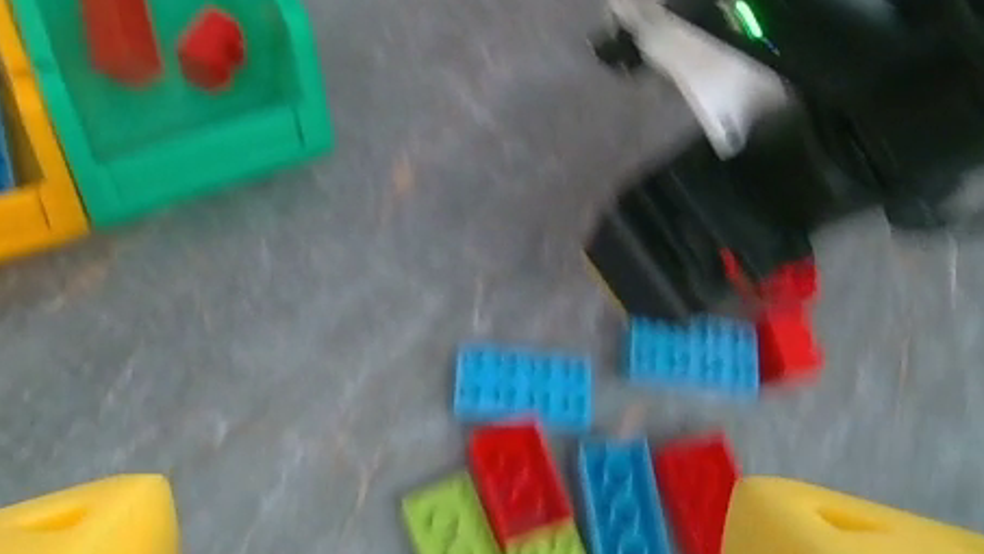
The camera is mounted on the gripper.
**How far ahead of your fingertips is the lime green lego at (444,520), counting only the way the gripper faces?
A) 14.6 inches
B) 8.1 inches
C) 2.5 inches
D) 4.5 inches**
B)

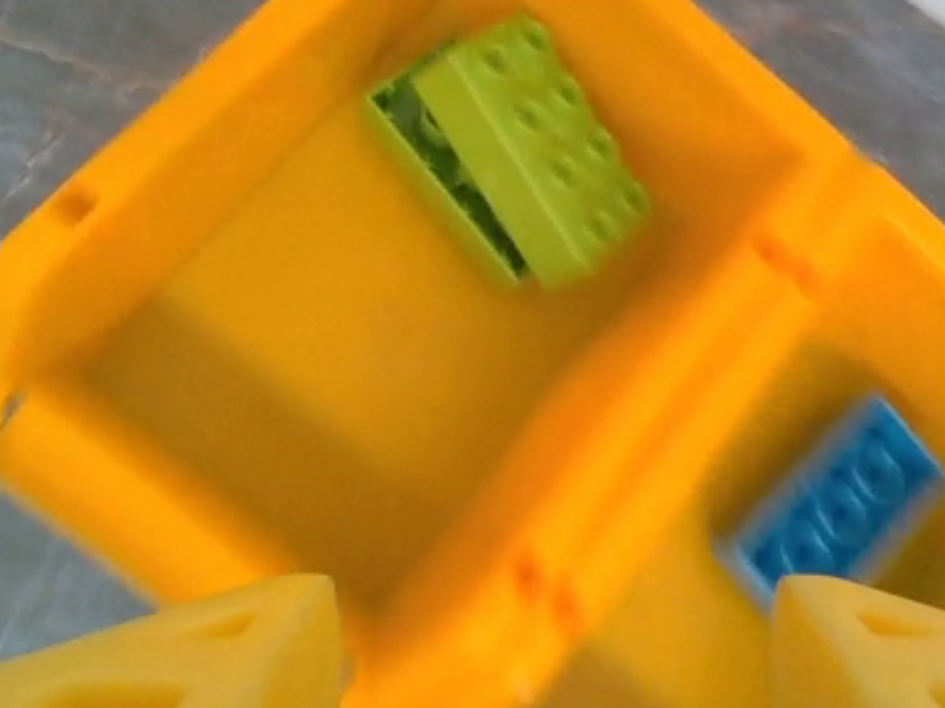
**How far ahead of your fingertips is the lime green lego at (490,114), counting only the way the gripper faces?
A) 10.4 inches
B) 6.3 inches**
B)

